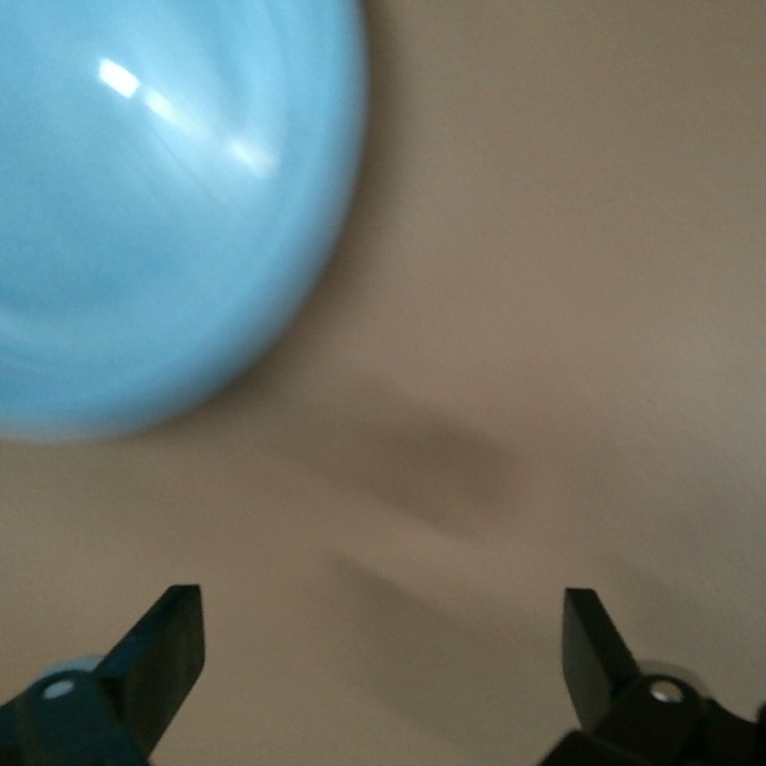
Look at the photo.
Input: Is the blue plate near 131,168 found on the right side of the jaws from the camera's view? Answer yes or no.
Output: no
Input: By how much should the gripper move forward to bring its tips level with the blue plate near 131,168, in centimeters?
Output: Looks like 3.7 centimeters.
